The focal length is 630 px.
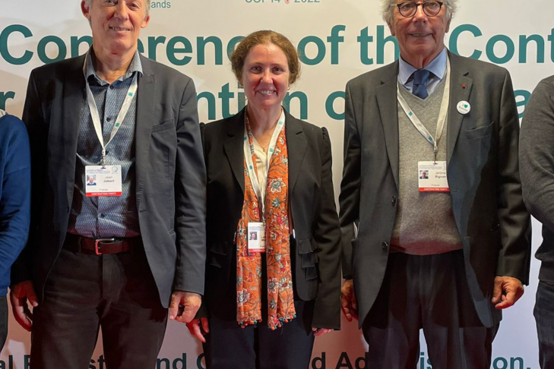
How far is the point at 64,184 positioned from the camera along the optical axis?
2.17 m

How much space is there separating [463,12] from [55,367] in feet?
7.70

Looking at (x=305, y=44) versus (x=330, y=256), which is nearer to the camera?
(x=330, y=256)

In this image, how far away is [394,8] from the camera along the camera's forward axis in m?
2.44

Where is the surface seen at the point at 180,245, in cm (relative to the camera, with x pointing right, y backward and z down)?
(-35, -228, 22)

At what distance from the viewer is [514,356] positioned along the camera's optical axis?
3.07 m

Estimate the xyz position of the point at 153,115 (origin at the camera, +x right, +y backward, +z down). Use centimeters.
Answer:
(-45, -227, -25)

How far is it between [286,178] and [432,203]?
1.80 ft

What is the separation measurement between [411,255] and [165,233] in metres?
0.92

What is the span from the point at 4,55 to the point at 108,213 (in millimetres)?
1238

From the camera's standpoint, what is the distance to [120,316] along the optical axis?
2.25m

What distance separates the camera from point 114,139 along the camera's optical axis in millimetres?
2234

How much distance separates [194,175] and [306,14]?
1.10 metres

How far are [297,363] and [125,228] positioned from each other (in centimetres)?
84

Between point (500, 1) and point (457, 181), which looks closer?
point (457, 181)

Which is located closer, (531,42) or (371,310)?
(371,310)

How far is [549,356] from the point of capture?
7.41 ft

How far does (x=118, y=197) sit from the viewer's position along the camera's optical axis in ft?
7.24

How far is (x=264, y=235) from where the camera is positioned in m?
2.37

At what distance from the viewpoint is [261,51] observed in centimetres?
238

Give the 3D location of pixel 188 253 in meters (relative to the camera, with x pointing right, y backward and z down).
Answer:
(-0.32, -2.26, 0.25)
